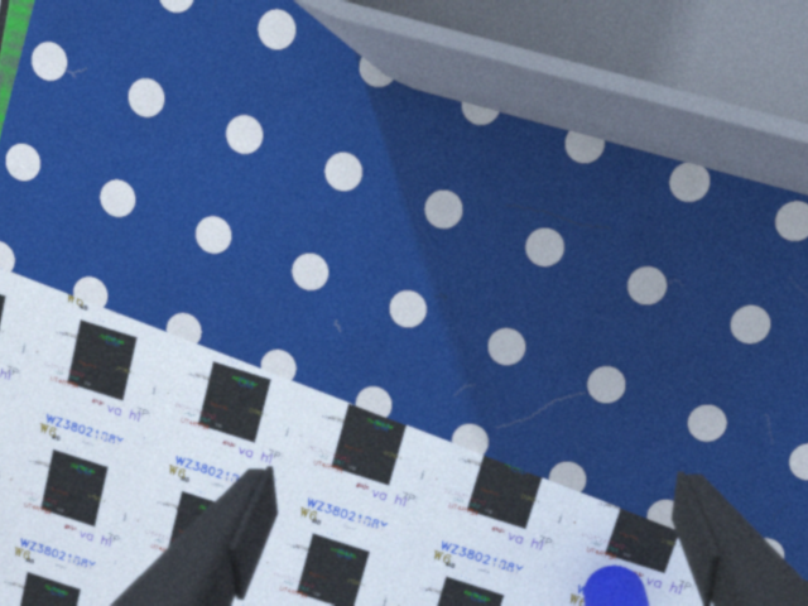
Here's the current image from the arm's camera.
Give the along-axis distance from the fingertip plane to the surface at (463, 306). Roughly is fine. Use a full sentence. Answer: The forward distance from the fingertips along the approach axis to the surface at (463, 306) is 3 inches.
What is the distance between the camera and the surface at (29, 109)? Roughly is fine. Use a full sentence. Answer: The surface at (29, 109) is at a depth of 8 inches.
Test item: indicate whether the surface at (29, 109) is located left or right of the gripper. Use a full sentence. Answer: Measured against the claw, the surface at (29, 109) lies left.
